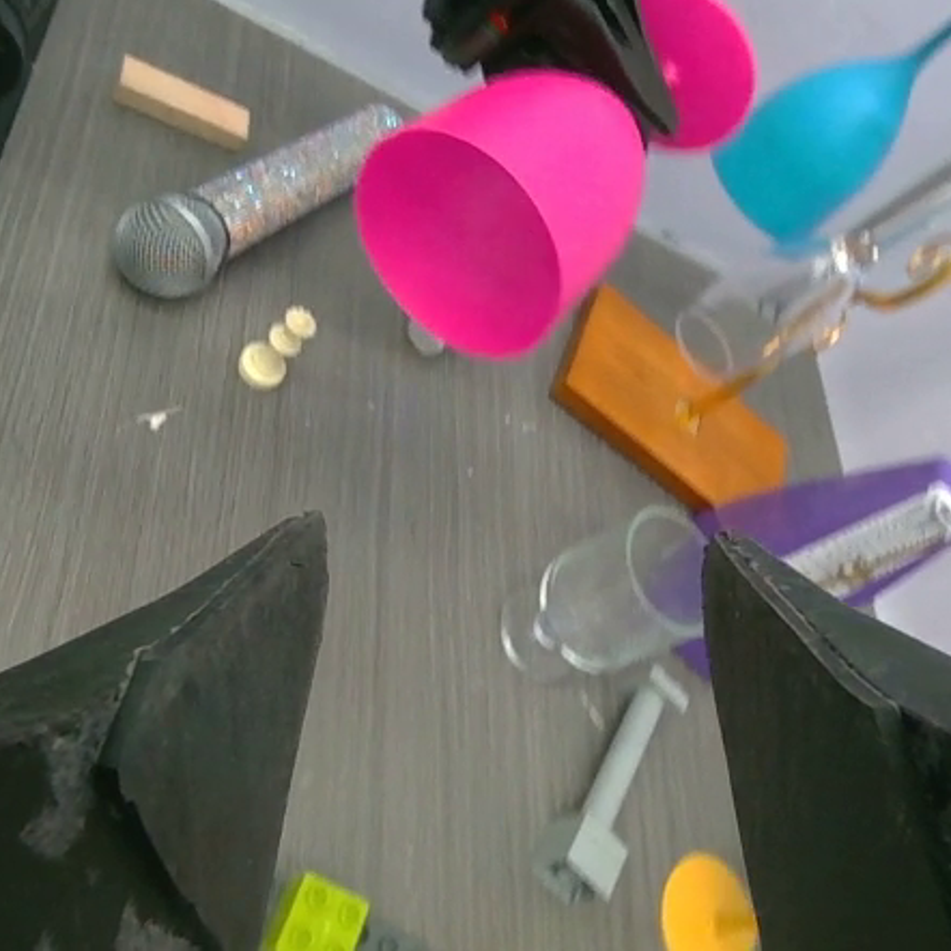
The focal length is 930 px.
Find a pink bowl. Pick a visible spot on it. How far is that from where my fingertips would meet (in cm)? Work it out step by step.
Where the fingertips would meet: pixel (506, 543), depth: about 14.9 cm
Pink bowl: pixel (498, 188), depth: about 28.2 cm
Ahead = object depth - fingertip depth = 28.2 - 14.9 = 13.3 cm
Right of the fingertips: about -0.5 cm
Down from the fingertips: about -9.2 cm
Total distance = sqrt(ahead^2 + right^2 + down^2) = sqrt(13.3^2 + (-0.5)^2 + (-9.2)^2) = 16.2 cm
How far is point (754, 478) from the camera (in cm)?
72.2
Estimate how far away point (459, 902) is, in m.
0.444
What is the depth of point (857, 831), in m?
0.080
